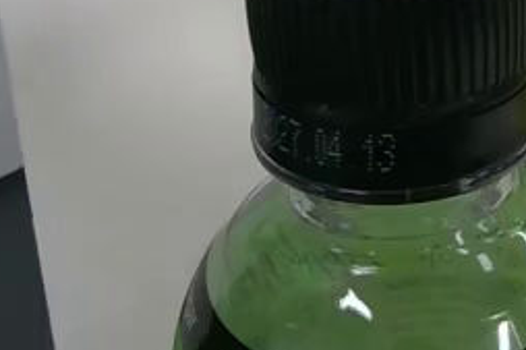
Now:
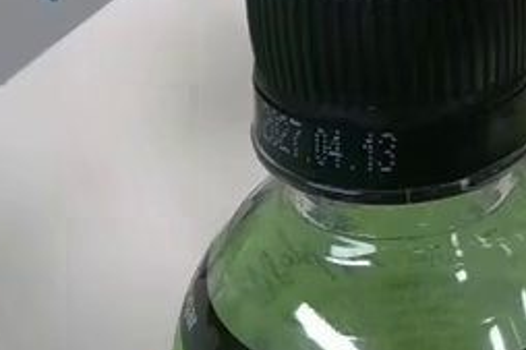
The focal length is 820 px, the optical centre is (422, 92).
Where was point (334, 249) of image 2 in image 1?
moved
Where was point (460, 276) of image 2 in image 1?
moved
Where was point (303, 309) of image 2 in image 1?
moved
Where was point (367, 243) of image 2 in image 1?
moved
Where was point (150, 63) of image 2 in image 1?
out of view
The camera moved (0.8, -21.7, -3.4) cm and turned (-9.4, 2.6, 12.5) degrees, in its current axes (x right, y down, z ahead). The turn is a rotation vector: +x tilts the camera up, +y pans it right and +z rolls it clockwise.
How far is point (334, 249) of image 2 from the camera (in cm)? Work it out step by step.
In image 1: it moved, so can't triangulate
Depth ≈ 10.6 cm
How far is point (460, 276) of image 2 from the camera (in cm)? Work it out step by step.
In image 1: it moved, so can't triangulate
Depth ≈ 10.4 cm
